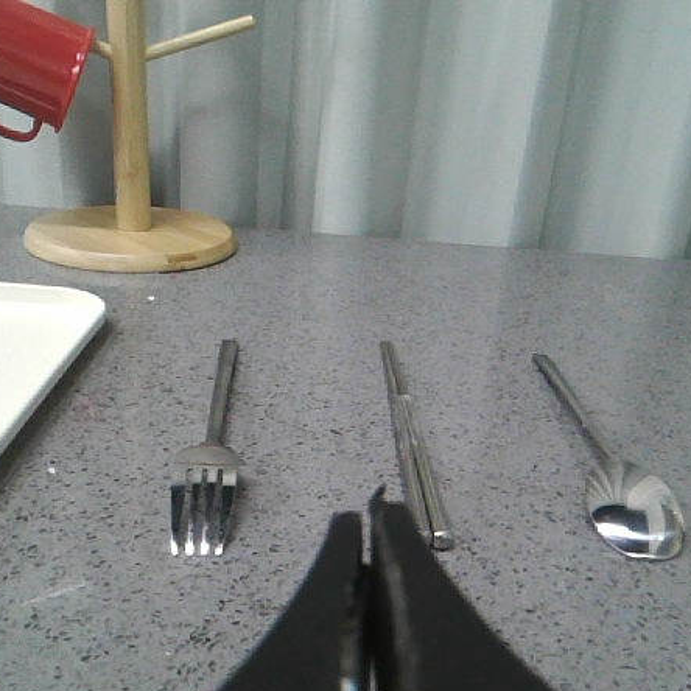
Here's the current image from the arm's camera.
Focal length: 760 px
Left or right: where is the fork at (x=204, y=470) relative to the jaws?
left
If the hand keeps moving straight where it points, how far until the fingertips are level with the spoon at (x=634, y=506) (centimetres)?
16.1
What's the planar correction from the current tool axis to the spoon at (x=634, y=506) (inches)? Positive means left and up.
-4.0, -3.5
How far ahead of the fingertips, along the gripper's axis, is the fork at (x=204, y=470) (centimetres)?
15.3
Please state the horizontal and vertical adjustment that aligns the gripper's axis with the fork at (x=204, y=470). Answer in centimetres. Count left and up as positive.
6.1, -6.9
